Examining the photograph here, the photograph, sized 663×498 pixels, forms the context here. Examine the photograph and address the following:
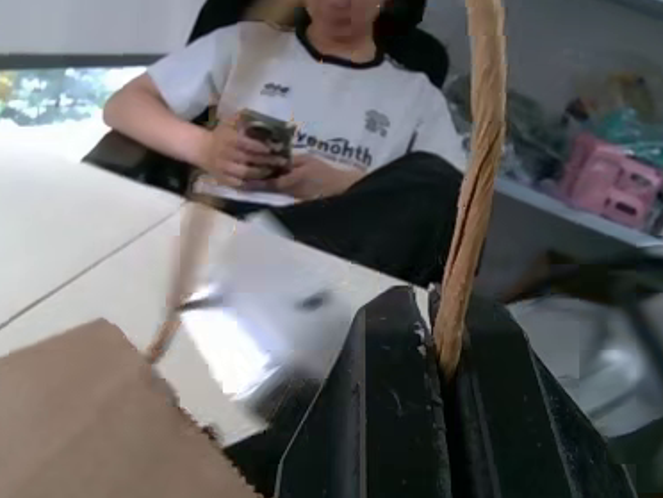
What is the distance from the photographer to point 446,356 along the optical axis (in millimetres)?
73

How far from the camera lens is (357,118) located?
1.14m

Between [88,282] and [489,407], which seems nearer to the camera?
[489,407]

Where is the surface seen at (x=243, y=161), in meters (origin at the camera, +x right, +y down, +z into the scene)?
(-0.130, -0.129, 1.045)

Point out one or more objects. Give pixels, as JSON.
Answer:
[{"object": "string handle", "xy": [480, 102]}]

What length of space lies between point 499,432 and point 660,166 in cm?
148.1

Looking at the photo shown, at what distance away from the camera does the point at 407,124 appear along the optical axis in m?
1.18

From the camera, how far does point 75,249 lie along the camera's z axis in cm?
55.4

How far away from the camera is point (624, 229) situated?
4.627 feet

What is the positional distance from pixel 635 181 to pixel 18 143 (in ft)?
3.73

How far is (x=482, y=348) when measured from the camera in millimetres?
73

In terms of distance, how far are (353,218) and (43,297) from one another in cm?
42.8

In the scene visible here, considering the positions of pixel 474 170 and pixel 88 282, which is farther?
pixel 88 282

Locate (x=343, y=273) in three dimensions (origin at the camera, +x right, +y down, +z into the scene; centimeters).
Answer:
(1.3, 2.7, 75.8)

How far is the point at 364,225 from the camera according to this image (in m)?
0.84

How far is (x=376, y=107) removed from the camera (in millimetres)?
1158
